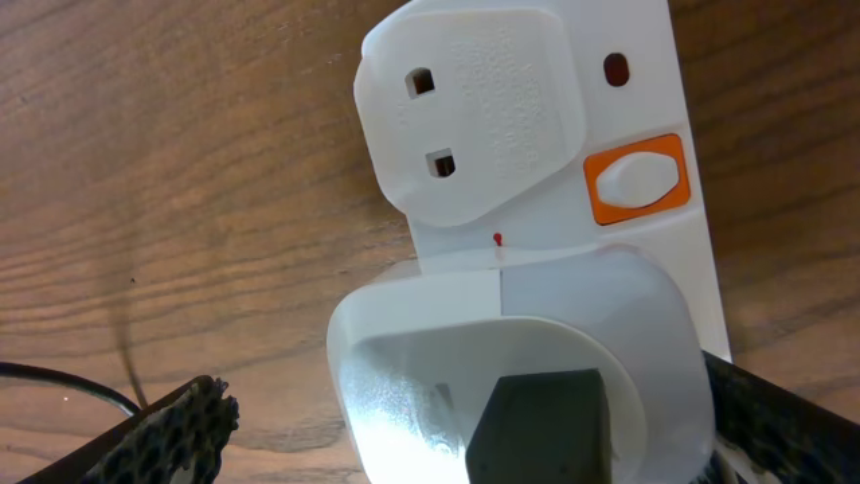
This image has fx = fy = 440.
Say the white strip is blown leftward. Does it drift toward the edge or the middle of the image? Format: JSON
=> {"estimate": "the middle"}
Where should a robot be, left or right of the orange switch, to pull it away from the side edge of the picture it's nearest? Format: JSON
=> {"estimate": "left"}
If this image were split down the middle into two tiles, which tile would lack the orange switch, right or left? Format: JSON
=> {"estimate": "left"}
